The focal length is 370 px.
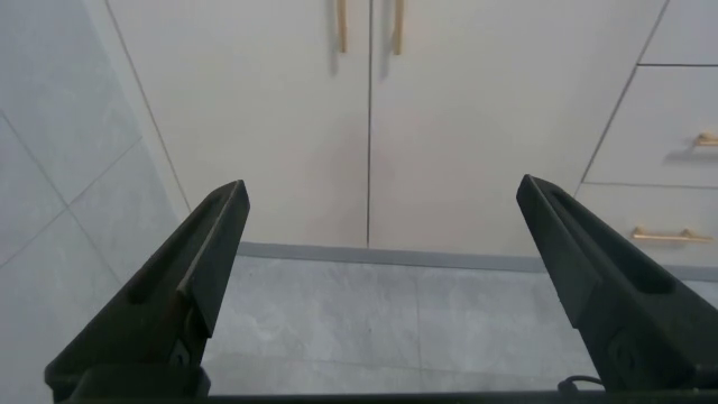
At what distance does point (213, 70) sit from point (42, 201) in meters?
0.32

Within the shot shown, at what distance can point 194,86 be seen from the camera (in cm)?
64.2

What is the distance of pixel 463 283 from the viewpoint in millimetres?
964

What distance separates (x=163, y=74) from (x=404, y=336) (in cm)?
73.7

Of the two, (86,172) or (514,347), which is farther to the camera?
(514,347)

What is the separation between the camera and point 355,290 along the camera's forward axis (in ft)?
3.12

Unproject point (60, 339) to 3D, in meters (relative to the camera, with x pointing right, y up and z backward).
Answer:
(-0.467, -0.203, -0.558)

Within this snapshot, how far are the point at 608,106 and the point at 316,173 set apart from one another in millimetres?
540

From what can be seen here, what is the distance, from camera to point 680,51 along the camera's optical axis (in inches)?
21.74

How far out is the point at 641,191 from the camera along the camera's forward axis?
2.406ft

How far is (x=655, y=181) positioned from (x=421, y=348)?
0.60 m

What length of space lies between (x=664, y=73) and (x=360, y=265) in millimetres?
746

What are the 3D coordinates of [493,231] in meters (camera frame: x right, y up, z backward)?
(0.304, -0.053, -0.835)

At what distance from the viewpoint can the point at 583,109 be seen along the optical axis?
2.038 feet

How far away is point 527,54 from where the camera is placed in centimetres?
56.8

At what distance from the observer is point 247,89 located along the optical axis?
641 millimetres

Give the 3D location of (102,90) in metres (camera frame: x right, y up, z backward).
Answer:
(-0.438, 0.201, -0.611)

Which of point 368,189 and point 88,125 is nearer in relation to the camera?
point 88,125

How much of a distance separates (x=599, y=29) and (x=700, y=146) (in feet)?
1.08

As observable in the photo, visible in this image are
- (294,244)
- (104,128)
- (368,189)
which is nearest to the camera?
(104,128)

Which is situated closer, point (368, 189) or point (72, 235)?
point (72, 235)

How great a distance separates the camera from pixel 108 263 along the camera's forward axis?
2.134ft

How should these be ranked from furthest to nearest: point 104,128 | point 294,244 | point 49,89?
1. point 294,244
2. point 104,128
3. point 49,89
